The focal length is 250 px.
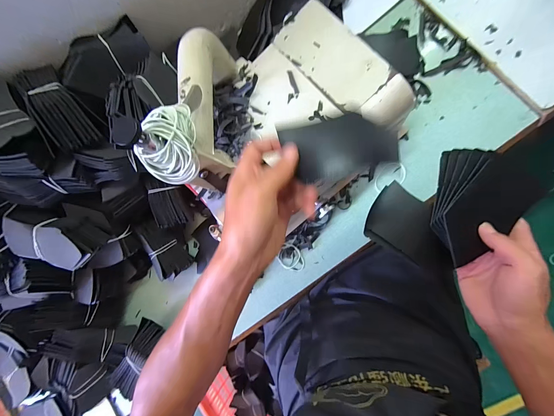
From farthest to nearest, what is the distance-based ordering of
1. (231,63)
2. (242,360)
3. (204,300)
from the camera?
(242,360)
(231,63)
(204,300)

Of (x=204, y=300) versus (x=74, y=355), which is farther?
(x=74, y=355)

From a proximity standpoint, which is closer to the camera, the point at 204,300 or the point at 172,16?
the point at 204,300

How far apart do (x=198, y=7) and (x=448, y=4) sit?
47.8 cm

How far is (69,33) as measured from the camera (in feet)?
1.326

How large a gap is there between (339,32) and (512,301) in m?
0.408

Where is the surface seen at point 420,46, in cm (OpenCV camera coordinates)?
(27.9, -31.4, 48.9)

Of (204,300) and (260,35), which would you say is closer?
(204,300)

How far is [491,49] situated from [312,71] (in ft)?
1.173

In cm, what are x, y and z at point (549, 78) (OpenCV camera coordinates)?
(47.6, -22.7, 44.0)

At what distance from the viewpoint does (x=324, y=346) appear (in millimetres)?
423

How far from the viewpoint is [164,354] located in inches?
10.56

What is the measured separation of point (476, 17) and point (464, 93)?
14.1 centimetres

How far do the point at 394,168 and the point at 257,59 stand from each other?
0.318 meters

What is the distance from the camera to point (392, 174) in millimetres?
488

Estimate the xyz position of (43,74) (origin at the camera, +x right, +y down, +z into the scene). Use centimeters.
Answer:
(-37.2, -21.2, 40.0)

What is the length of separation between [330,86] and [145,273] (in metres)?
0.556

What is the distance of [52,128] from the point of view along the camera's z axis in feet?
1.200

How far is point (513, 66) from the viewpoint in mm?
451

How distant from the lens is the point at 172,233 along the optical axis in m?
0.557

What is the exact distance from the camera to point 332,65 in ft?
1.243

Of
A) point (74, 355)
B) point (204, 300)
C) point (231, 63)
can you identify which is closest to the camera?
point (204, 300)

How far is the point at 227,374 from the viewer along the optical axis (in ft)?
3.916
